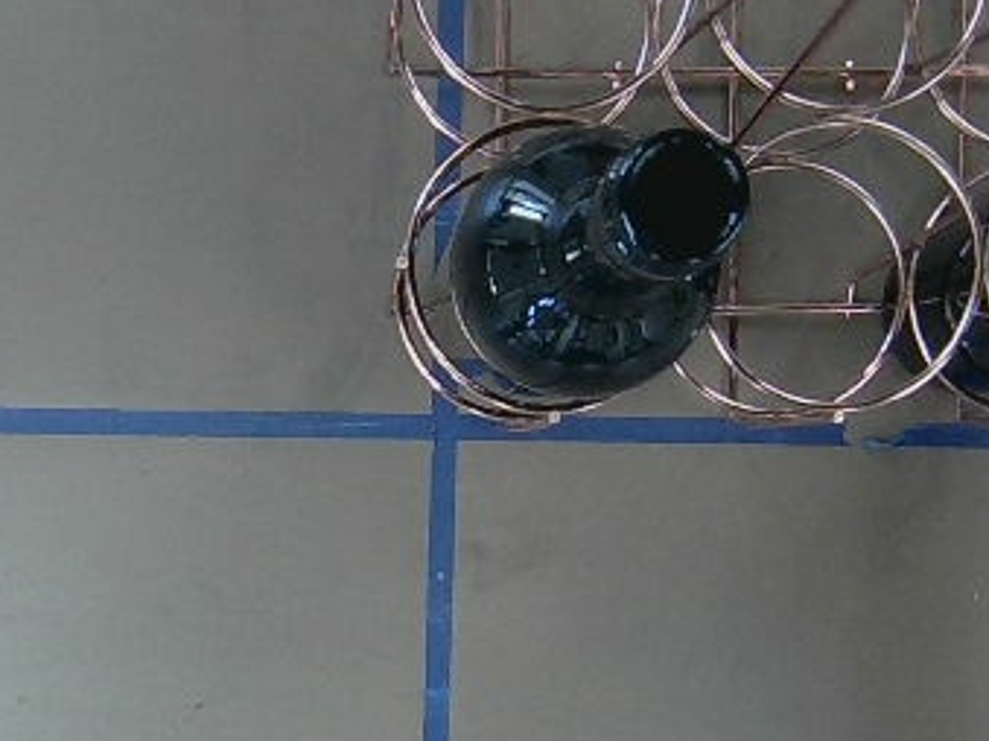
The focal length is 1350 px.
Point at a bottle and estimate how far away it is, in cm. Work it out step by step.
Position in the image: (608, 316)
Edge pixels: (599, 129), (599, 398)
Apparent size = 398 - 129 = 269 px
Physical size ≈ 6.9 cm
Distance from the camera = focal length * physical size / apparent size = 1350 * 6.9 / 269 = 34.6 cm
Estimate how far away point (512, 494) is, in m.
0.520
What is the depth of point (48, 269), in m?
0.512
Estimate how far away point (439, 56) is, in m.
0.487
